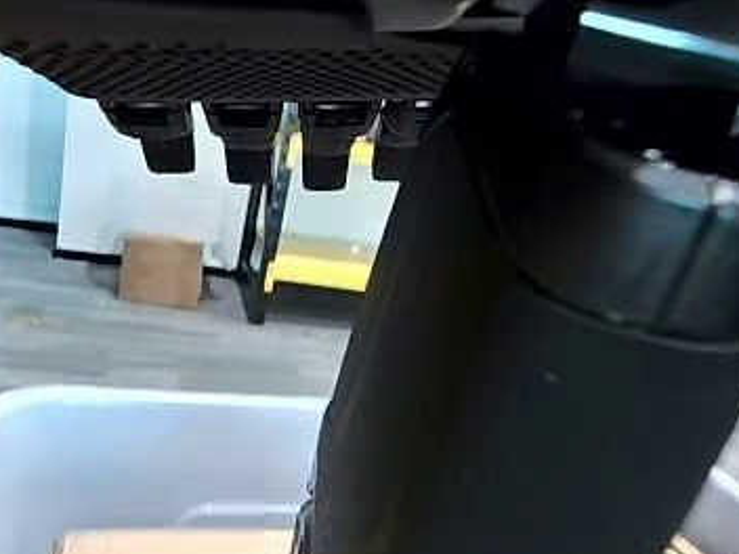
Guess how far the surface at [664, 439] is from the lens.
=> 7.7 cm.
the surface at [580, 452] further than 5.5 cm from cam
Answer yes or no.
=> Yes.
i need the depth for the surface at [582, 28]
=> 6.7 cm.
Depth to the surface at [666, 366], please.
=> 7.2 cm.
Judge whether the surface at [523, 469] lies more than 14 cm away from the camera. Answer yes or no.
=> No.
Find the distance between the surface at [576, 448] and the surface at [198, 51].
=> 6.5 cm.
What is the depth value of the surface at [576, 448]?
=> 7.7 cm.
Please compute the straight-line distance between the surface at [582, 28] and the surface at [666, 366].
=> 3.6 cm.
